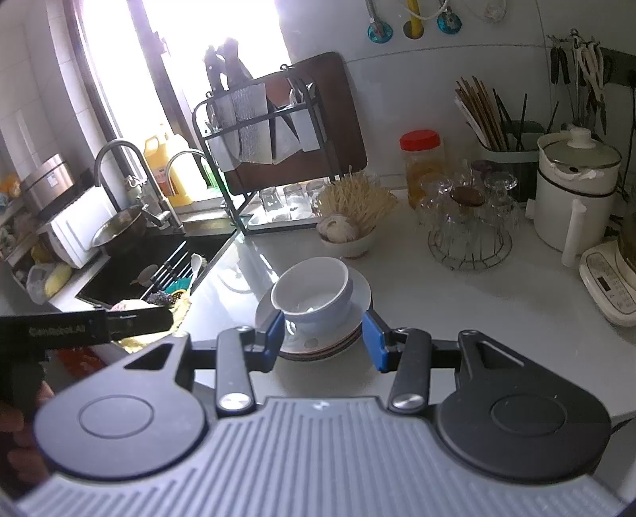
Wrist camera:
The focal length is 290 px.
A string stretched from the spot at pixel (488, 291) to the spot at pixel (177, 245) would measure 38 in.
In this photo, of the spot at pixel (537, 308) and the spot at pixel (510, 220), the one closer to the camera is the spot at pixel (537, 308).
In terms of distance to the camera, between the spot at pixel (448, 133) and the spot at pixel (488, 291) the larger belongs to the spot at pixel (448, 133).
